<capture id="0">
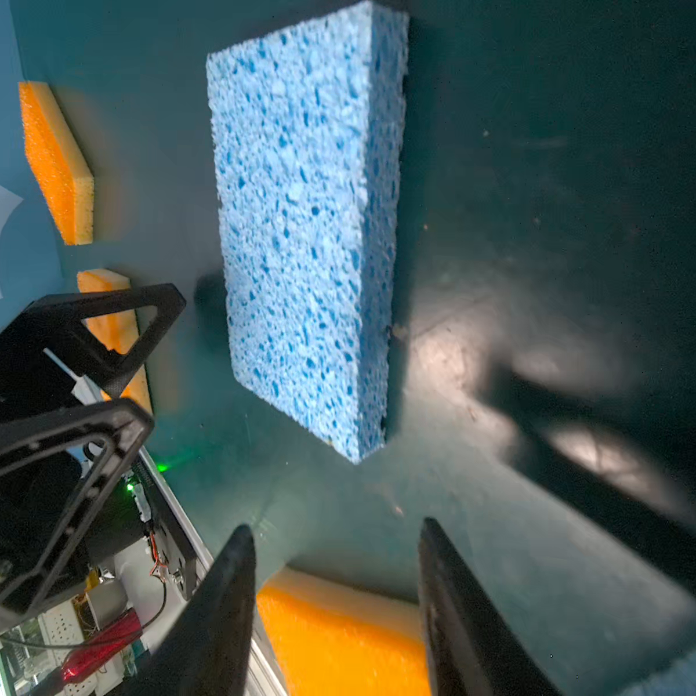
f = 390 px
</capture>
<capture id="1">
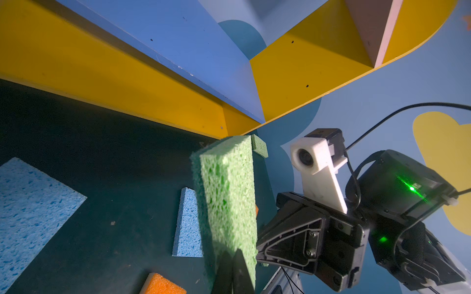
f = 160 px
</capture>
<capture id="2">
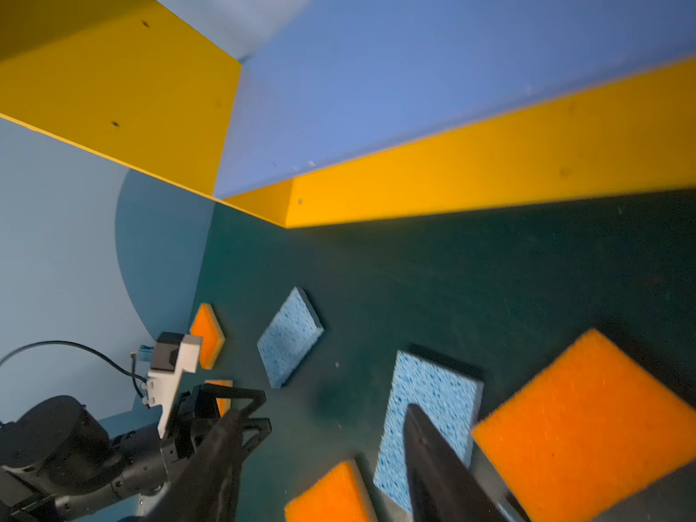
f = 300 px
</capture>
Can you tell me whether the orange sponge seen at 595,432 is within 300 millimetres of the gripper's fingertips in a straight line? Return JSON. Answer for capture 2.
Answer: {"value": true}
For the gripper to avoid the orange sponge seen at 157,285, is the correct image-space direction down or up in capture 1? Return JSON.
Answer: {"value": "up"}
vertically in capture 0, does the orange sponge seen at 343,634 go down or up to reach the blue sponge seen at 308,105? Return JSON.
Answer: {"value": "up"}
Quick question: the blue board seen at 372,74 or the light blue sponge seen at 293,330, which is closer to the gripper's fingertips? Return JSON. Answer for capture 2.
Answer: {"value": "blue board"}
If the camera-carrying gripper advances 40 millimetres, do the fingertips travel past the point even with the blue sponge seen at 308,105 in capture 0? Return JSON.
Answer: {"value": false}
